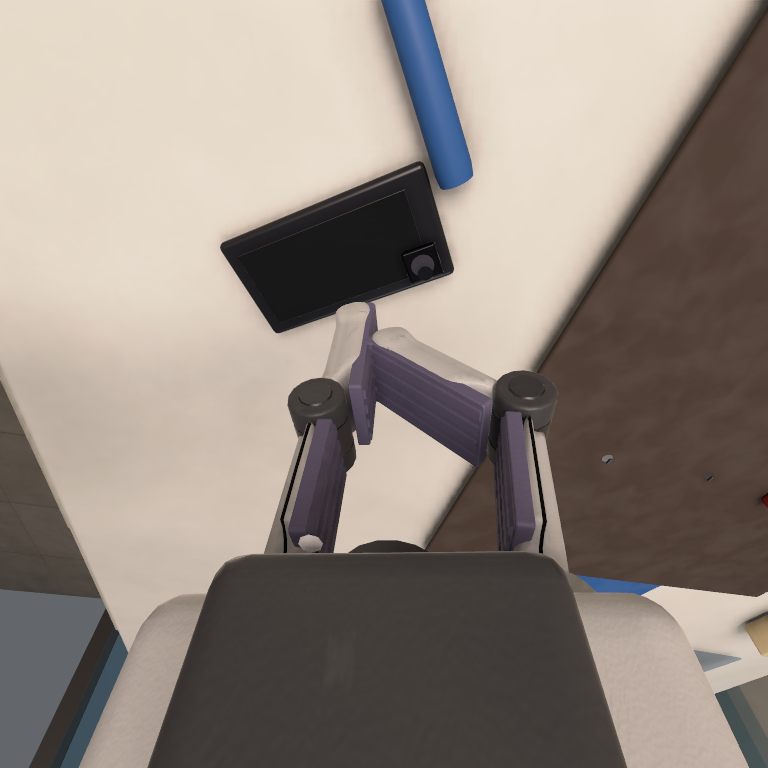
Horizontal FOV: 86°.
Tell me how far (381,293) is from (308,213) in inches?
3.34

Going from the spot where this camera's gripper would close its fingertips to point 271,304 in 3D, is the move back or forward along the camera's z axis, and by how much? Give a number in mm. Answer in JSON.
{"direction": "forward", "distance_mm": 214}

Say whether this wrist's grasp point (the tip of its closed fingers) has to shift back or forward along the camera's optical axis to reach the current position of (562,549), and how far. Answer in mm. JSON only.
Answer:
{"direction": "back", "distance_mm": 58}

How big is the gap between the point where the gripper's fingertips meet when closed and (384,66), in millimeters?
224

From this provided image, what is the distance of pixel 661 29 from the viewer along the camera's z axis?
24.5cm

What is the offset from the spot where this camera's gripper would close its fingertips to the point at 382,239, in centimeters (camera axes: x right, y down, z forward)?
(-0.7, -10.1, 17.8)

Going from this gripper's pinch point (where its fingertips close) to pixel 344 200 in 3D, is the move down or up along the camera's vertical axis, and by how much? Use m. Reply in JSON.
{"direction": "up", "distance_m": 0.124}

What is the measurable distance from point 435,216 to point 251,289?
161mm

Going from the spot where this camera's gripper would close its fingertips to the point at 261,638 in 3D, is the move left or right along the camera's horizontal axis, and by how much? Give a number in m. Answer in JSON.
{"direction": "left", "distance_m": 0.016}

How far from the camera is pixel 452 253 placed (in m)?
0.334

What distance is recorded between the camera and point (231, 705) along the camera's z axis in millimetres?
28

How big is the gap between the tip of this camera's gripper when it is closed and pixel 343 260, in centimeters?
21.2

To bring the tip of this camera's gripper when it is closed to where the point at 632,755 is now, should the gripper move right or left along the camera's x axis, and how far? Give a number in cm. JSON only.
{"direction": "right", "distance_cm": 1.8}

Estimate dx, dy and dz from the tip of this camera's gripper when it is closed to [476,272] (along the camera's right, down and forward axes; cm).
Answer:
(7.2, -8.4, 20.9)

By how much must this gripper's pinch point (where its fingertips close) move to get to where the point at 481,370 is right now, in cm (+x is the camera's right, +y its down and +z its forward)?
(9.2, -0.4, 27.8)

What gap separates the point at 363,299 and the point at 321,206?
81 mm

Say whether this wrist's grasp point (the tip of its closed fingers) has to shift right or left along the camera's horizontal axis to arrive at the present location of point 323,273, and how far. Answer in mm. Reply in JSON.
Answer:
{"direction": "left", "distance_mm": 55}

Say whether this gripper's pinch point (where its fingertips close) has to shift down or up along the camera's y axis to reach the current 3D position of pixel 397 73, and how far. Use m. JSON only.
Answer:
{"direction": "up", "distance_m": 0.186}

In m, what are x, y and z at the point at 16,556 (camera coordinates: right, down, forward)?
(-1.933, 0.907, 2.154)

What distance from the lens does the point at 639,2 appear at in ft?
0.780
